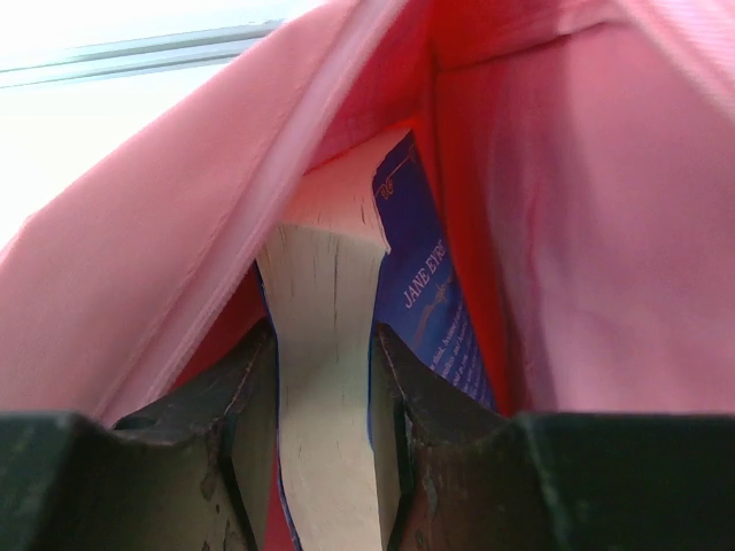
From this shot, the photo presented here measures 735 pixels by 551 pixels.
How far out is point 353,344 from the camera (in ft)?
0.435

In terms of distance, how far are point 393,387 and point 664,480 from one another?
0.064 metres

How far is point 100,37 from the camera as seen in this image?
543 mm

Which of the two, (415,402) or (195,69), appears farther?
(195,69)

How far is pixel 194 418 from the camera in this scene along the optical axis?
0.248ft

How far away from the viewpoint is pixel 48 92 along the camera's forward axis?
22.41 inches

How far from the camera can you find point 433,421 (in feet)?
0.251

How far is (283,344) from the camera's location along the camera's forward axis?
0.439 feet

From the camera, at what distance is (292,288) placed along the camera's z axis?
0.425ft

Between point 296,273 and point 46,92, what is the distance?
615mm

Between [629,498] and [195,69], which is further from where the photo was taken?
[195,69]

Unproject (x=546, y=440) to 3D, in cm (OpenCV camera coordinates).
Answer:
(1.2, 1.1, 3.5)

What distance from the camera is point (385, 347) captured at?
0.119 metres

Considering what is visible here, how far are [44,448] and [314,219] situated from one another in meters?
0.100

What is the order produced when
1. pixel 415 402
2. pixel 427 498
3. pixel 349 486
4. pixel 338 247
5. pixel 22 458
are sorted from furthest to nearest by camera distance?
pixel 349 486 > pixel 338 247 > pixel 415 402 > pixel 427 498 > pixel 22 458

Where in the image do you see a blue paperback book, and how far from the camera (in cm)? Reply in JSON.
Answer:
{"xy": [332, 276], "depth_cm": 12.7}

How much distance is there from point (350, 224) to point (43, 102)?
2.029ft

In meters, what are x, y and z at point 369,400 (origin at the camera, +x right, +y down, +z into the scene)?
(0.000, 0.033, 0.131)
